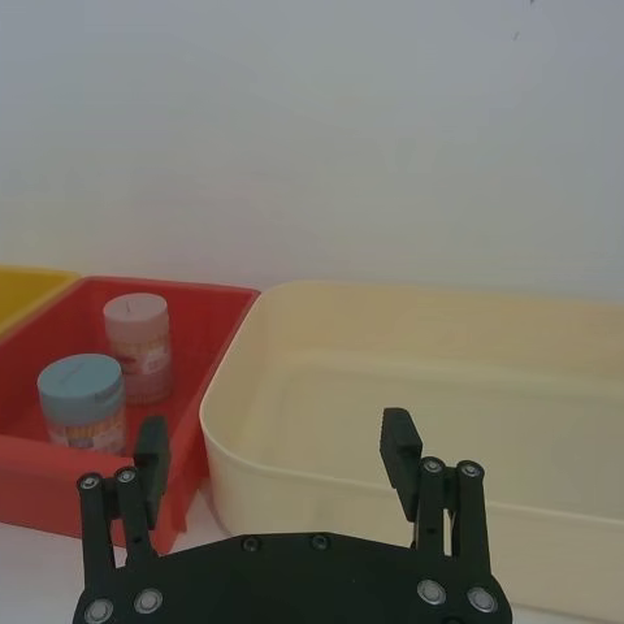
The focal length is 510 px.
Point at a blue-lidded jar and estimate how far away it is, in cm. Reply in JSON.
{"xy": [83, 402], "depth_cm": 29.7}
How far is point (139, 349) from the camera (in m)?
0.388
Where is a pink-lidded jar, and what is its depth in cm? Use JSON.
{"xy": [137, 343], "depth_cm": 38.6}
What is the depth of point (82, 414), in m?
0.300
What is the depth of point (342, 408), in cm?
41.6
